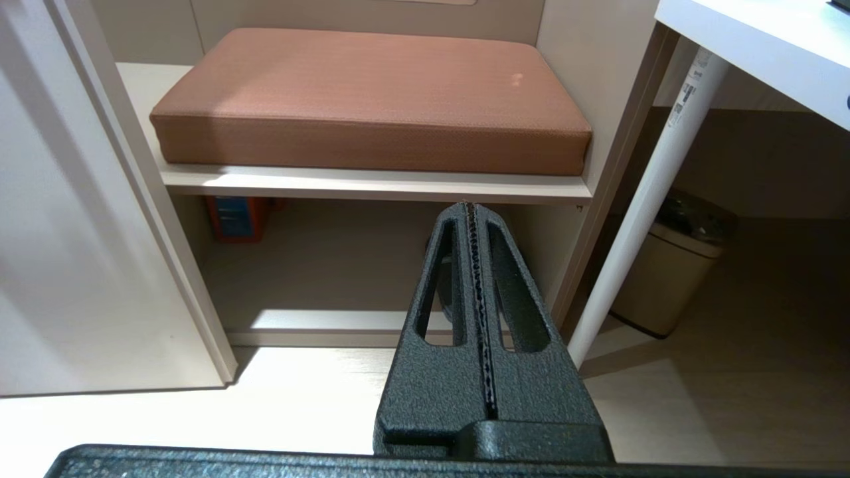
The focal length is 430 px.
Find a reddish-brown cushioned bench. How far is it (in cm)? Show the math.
Location: (372, 100)
Opposite edges: (166, 94), (577, 107)
Size in pixels = √((577 - 166)² + (107 - 94)²) = 411 px
Physical size ≈ 66.9 cm
Depth = focal length × physical size / size in pixels = 430 × 66.9 / 411 = 70.0 cm
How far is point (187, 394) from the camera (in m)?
0.831
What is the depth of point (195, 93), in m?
0.679
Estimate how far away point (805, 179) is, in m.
1.344
